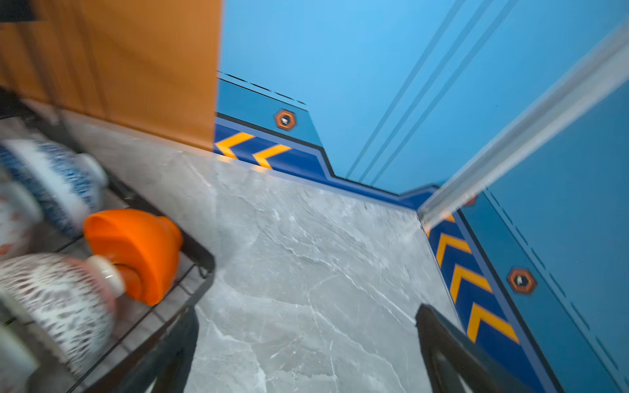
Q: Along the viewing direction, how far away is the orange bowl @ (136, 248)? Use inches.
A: It's about 8.7 inches away.
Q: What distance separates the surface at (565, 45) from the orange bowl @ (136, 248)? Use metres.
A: roughly 0.662 metres
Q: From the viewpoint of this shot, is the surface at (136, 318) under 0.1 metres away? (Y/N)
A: N
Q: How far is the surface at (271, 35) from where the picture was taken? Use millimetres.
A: I'd say 351 millimetres.
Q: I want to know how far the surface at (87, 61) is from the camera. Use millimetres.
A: 374 millimetres.
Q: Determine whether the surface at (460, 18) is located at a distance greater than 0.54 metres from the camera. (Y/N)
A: N
